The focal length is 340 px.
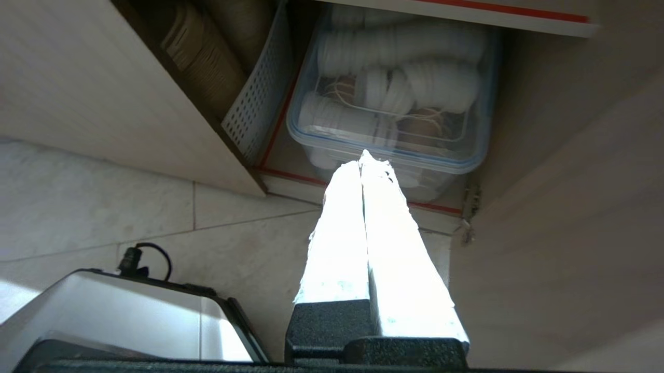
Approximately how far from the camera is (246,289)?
0.729 meters

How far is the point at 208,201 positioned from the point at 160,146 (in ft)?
0.797

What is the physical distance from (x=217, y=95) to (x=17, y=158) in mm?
738

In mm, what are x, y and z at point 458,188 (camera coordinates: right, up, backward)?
(239, -2, -635)

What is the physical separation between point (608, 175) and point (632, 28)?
11.5cm

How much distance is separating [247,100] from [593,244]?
53.2 centimetres

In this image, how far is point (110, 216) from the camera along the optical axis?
80.8 cm

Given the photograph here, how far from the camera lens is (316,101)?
0.529 metres

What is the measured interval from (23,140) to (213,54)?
679mm

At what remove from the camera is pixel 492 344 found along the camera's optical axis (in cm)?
40.9

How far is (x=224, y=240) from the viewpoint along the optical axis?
0.770 m

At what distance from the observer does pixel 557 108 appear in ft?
1.112

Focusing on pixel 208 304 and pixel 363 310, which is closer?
pixel 363 310

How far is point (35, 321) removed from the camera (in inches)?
19.36

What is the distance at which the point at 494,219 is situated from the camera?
457mm

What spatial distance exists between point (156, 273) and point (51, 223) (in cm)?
31.7

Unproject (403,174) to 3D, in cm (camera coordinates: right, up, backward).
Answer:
(12.0, 2.2, -56.5)

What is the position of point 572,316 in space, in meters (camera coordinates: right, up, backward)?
(0.194, -0.104, -0.266)

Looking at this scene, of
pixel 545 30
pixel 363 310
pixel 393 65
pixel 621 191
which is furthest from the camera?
pixel 393 65

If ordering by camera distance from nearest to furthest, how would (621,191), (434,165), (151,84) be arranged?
(621,191) → (151,84) → (434,165)

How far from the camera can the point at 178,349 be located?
45.3 cm

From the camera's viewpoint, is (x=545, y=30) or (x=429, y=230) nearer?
(x=545, y=30)

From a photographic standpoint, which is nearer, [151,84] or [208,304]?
[151,84]
